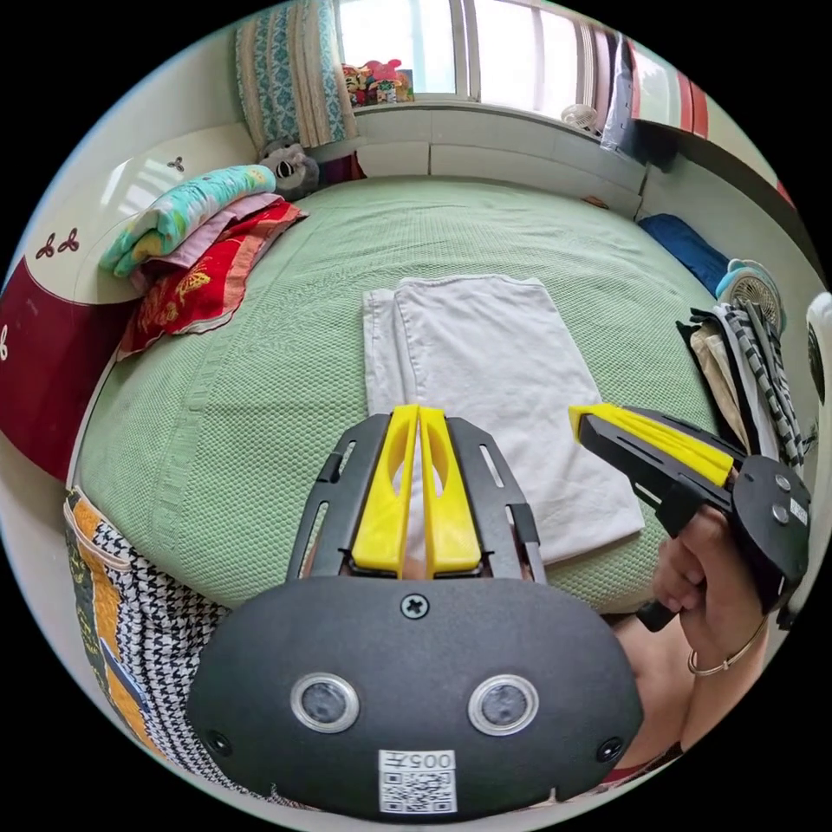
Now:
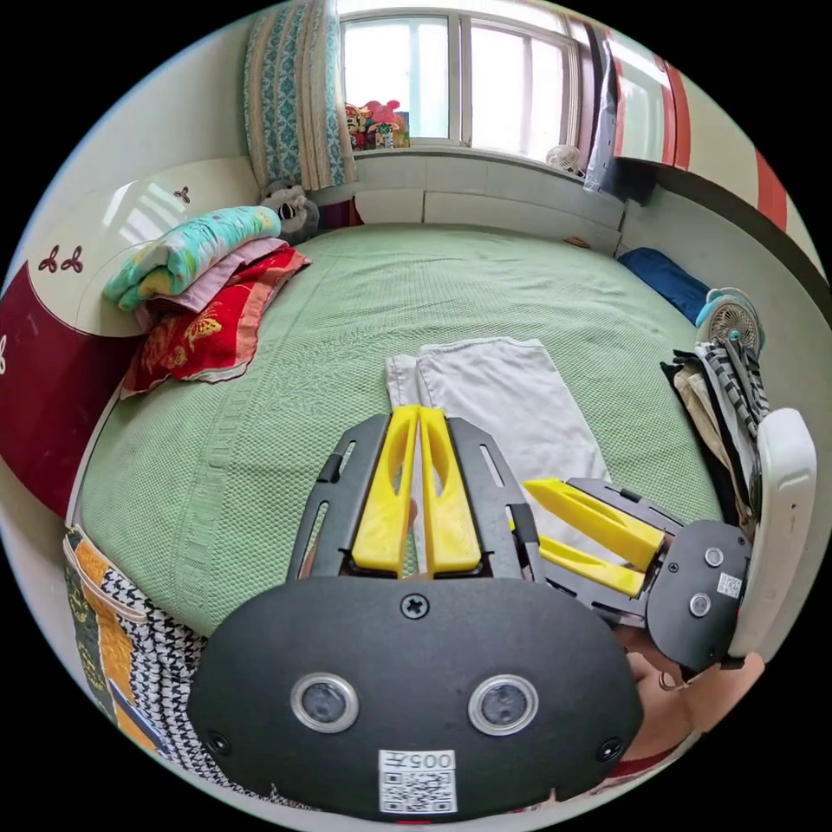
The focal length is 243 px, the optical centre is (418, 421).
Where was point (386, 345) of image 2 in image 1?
[369, 282]
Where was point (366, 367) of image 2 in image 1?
[345, 303]
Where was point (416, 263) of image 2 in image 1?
[415, 210]
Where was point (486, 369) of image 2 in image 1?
[475, 304]
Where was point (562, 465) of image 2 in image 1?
[555, 411]
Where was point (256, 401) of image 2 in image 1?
[236, 345]
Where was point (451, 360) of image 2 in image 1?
[436, 294]
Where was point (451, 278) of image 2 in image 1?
[450, 222]
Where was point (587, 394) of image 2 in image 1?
[590, 339]
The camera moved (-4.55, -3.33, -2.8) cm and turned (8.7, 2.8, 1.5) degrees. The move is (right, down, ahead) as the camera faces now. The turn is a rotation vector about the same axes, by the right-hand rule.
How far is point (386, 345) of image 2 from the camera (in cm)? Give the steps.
Same point in image 1: (369, 282)
Lens distortion: too large to triangulate
Depth ≈ 39.4 cm
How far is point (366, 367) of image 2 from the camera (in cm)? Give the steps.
Same point in image 1: (345, 303)
Lens distortion: too large to triangulate
Depth ≈ 36.3 cm
